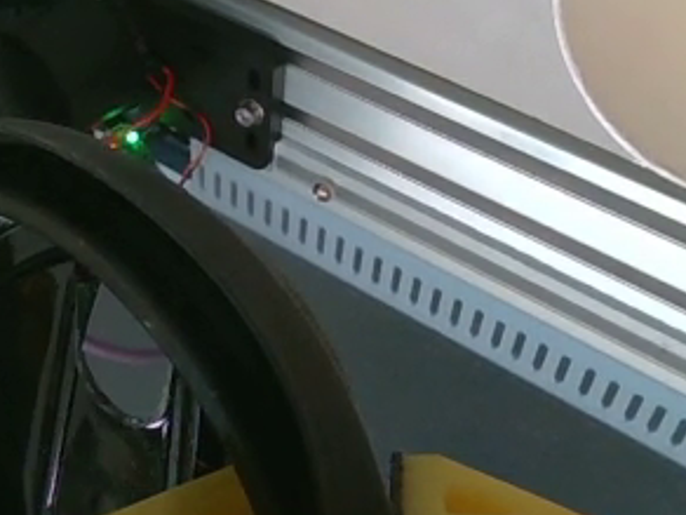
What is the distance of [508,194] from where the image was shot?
381 millimetres

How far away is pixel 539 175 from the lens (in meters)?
0.37

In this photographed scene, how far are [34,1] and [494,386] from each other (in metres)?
0.28

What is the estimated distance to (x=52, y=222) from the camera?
0.258ft

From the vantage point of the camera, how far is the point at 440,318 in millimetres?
450

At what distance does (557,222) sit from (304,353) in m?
0.32

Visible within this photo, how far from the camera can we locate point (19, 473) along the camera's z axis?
126 mm

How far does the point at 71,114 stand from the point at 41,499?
30.4 centimetres

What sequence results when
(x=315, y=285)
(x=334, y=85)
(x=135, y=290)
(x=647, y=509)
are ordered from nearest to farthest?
1. (x=135, y=290)
2. (x=334, y=85)
3. (x=647, y=509)
4. (x=315, y=285)

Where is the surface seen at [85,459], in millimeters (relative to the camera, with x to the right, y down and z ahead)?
(-34, 26, 124)

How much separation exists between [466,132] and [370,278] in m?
0.11

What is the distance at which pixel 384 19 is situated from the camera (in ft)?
1.20

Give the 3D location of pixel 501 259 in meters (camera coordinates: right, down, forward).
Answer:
(0.069, 0.001, 0.402)

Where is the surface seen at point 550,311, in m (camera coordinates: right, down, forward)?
(0.090, 0.023, 0.406)

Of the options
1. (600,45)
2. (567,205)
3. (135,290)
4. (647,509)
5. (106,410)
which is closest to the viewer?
(135,290)

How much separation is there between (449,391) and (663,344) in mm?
129

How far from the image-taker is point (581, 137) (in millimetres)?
346

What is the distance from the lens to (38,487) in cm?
12.5

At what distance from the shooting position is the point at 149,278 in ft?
0.24

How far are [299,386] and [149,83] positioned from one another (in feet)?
1.29

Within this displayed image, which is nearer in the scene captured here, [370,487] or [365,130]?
[370,487]

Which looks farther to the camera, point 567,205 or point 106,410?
point 567,205

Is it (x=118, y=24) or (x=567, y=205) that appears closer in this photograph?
(x=567, y=205)
